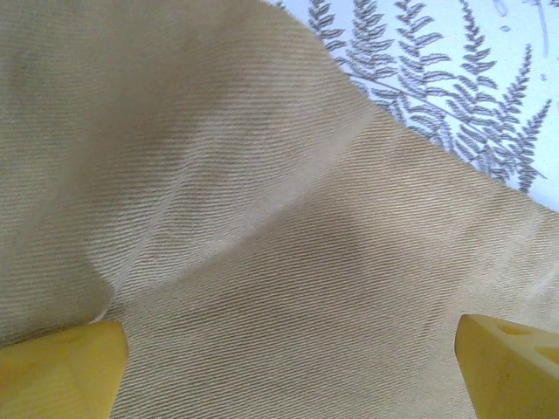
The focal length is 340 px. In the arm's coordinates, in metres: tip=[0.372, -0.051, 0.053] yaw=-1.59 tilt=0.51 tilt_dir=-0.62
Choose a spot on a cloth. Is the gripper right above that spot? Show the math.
Cloth: at (288, 253)
Going straight down, the gripper lands at: (261, 299)
Gap right in the image ~ 0.012 m
Gap up in the image ~ 0.016 m
Image right, in the arm's axes = (cos(yaw), sin(yaw)) = (cos(-1.59), sin(-1.59)) = (-0.019, -1.000)
Image up, in the arm's axes = (-sin(yaw), cos(yaw)) = (1.000, -0.019)
Move = gap right * image right + gap up * image up = 0.012 * (-0.019, -1.000) + 0.016 * (1.000, -0.019) = (0.016, -0.012) m
Goal = tip + move = (0.372, -0.051) + (0.016, -0.012) = (0.388, -0.063) m
Length of the move = sqrt(0.016**2 + (-0.012)**2) = 0.02000 m
Lined up (within 0.02 m)? 0.02000 >= 0.02, so no
